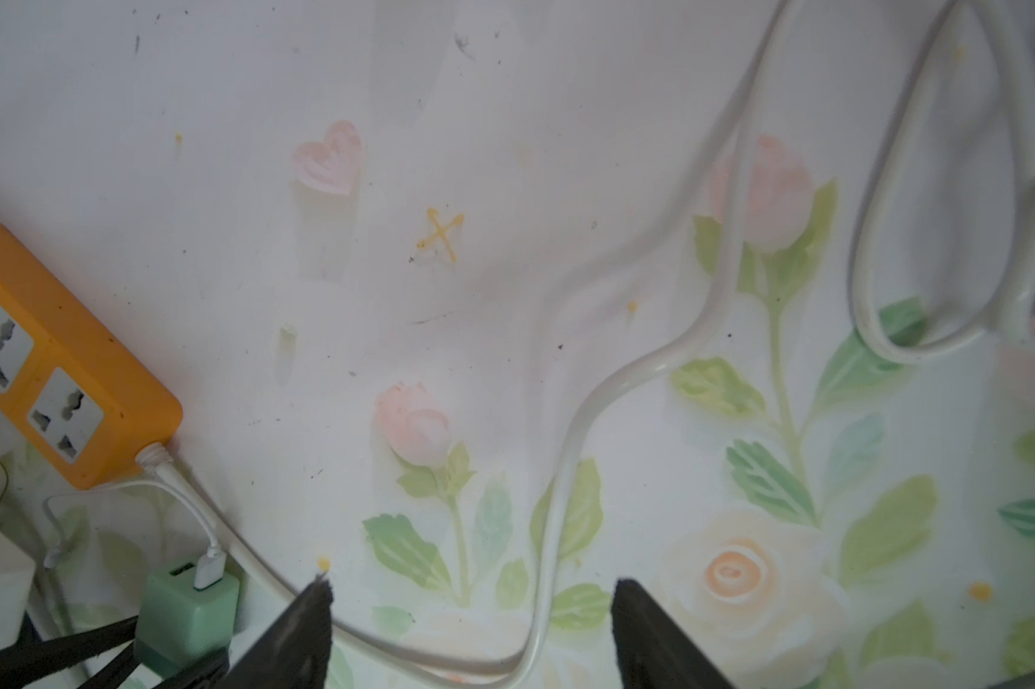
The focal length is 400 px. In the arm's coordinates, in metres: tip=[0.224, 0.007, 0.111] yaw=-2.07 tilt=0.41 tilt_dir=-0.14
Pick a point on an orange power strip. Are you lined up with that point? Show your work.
Orange power strip: at (8, 322)
Spot straight below the gripper: (506, 459)
Error right in the image ≈ -0.251 m
Error up in the image ≈ 0.063 m
Image right, in the arm's axes = (cos(yaw), sin(yaw)) = (cos(-2.07), sin(-2.07)) = (-0.479, -0.878)
Image up, in the arm's axes = (-sin(yaw), cos(yaw)) = (0.878, -0.479)
Move = error right · image right + error up · image up = -0.251 · (-0.479, -0.878) + 0.063 · (0.878, -0.479) = (0.176, 0.190) m
Goal = tip + move = (0.224, 0.007) + (0.176, 0.190) = (0.400, 0.197) m
Distance to move = √(0.176² + 0.190²) = 0.259 m
Lined up (within 0.02 m)? 0.259 ≥ 0.02, so no
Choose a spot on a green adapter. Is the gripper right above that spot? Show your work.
Green adapter: at (186, 619)
Spot straight below the gripper: (506, 459)
Error right in the image ≈ -0.155 m
Error up in the image ≈ -0.074 m
Image right, in the arm's axes = (cos(yaw), sin(yaw)) = (cos(-2.07), sin(-2.07)) = (-0.479, -0.878)
Image up, in the arm's axes = (-sin(yaw), cos(yaw)) = (0.878, -0.479)
Move = error right · image right + error up · image up = -0.155 · (-0.479, -0.878) + (-0.074) · (0.878, -0.479) = (0.009, 0.172) m
Goal = tip + move = (0.224, 0.007) + (0.009, 0.172) = (0.233, 0.179) m
Distance to move = √(0.009² + 0.172²) = 0.172 m
Lined up (within 0.02 m)? 0.172 ≥ 0.02, so no
